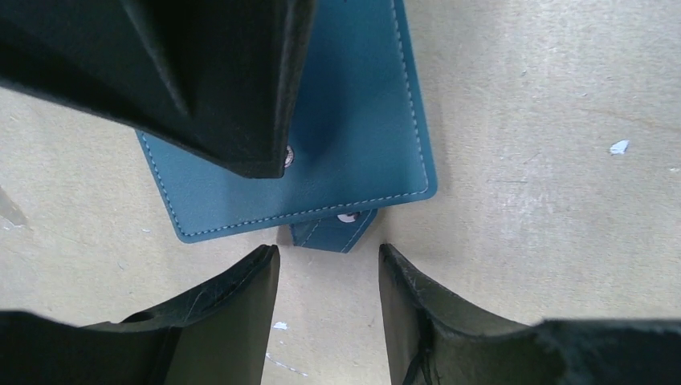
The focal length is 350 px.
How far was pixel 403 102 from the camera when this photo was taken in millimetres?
111

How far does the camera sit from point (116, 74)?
6.6 centimetres

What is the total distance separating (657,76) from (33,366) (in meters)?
0.168

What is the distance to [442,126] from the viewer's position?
13.0cm

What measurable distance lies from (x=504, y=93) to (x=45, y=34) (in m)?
0.126

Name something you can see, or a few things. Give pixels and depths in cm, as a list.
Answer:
- teal card holder (354, 144): 11.7 cm

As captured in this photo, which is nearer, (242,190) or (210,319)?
(210,319)

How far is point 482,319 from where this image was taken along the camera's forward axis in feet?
0.236

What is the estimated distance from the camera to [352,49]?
0.354 feet

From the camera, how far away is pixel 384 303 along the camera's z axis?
0.430 ft

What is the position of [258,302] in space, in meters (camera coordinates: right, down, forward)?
(-0.028, 0.034, 0.110)

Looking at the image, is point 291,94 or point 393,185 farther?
point 393,185

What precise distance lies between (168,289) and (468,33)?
180 millimetres

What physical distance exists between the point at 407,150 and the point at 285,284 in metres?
0.091

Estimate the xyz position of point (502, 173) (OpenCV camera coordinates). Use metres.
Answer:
(0.060, -0.009, 0.133)

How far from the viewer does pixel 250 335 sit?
0.101 meters

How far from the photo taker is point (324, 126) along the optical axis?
11.6 centimetres

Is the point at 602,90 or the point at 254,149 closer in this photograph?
the point at 254,149
